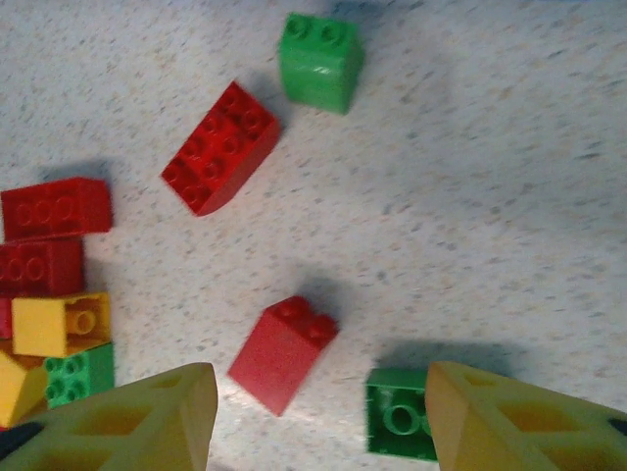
Input: If this picture were rotated 90 degrees counterclockwise, which of the red rectangular plastic brick located at (236, 136) or the green brick located at (320, 51) would be further left?
[1] the green brick [2] the red rectangular plastic brick
Output: 1
Input: If y counts upward from the bottom of the image, does max(y of the red rectangular plastic brick located at (236, 136), y of the green brick located at (320, 51)) equal the y of the red rectangular plastic brick located at (236, 136)?
[1] yes [2] no
Output: 2
Input: Which of the yellow brick located at (60, 328) or the green brick located at (320, 51) would come nearer the other if slid rightward in the camera's view?
[1] the green brick [2] the yellow brick
Output: 2
Input: From the camera's viewpoint, should the red rectangular plastic brick located at (236, 136) be moved right or left to close the sideways gap to the yellow brick located at (60, 328)?
[1] right [2] left
Output: 2
